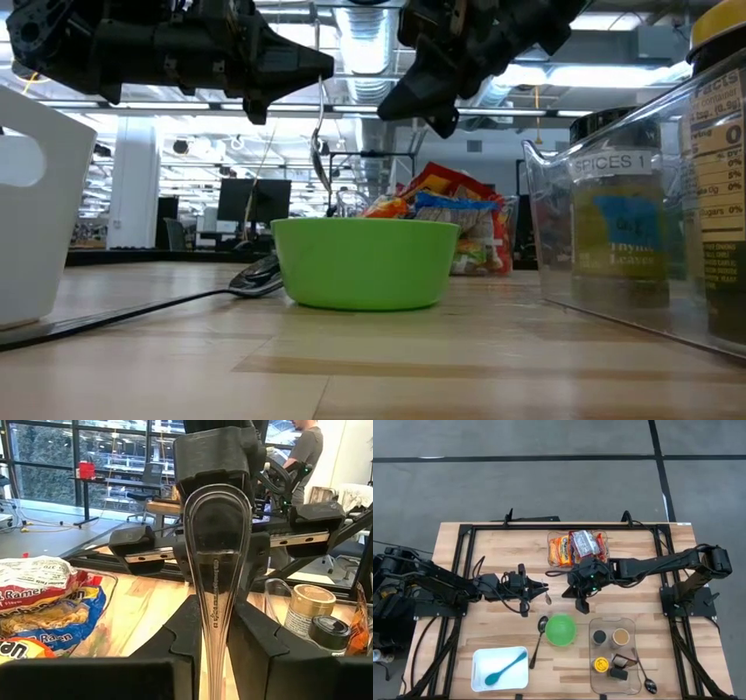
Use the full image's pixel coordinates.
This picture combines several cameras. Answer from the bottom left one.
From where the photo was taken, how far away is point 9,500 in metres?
4.376

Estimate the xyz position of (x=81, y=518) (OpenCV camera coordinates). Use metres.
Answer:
(-1.845, -0.715, 4.458)

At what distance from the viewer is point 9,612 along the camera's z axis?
254 millimetres

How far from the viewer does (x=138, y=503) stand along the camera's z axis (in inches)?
176.84

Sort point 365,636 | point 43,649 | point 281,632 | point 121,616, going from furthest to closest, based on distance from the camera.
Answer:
point 121,616 > point 365,636 > point 43,649 > point 281,632

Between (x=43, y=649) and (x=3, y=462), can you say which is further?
(x=3, y=462)

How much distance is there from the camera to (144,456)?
430.5 cm

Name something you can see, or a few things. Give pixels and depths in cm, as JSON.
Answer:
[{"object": "metal spoon", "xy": [214, 568], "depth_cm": 9.2}]

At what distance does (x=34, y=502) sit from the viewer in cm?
462.2

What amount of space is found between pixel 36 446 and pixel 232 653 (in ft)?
17.564

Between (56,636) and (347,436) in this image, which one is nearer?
(56,636)

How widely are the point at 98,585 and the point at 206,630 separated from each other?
0.967 feet

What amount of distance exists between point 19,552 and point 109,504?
190.1cm

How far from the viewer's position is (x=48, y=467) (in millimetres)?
4437

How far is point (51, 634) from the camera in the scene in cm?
25.1

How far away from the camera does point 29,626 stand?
0.845ft

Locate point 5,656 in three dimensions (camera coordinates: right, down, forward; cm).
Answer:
(-15.6, 8.4, 21.8)

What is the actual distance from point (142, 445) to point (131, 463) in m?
0.339
